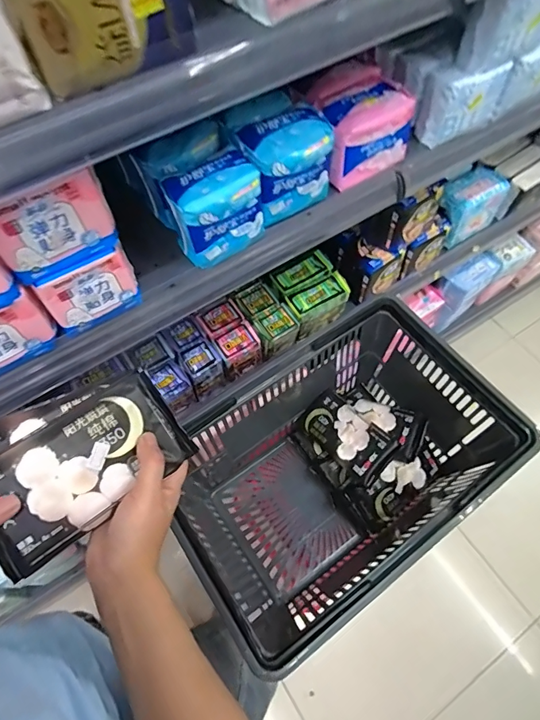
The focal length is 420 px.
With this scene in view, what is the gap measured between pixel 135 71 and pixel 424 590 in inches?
49.16

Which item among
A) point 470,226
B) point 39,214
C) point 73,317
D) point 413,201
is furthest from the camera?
point 470,226

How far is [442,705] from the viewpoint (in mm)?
937

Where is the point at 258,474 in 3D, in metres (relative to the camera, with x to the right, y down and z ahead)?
(-0.022, 0.215, 0.785)

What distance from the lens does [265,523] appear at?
0.75 metres

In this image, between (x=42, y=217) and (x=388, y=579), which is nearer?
(x=42, y=217)

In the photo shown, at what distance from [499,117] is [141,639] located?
0.79 m

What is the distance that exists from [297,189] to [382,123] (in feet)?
0.44

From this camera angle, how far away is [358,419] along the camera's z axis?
71.5 centimetres

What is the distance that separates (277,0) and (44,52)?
0.609 ft

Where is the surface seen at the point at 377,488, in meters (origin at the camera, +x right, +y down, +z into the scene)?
(0.177, 0.211, 0.688)

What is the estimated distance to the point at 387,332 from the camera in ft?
2.50

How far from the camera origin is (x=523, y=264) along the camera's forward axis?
3.873ft

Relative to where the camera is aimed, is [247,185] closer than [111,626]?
No

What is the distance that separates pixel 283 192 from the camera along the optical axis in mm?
521

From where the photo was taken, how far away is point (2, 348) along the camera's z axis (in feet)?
1.46

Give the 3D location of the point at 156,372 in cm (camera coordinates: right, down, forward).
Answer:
(-18.9, 2.1, 70.0)

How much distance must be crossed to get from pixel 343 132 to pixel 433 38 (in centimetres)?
24.9

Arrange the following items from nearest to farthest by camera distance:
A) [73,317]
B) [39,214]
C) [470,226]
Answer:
[39,214]
[73,317]
[470,226]

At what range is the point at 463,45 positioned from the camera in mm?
553

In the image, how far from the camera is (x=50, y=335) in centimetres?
47.0

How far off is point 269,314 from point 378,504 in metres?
0.38

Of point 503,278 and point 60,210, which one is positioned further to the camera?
point 503,278
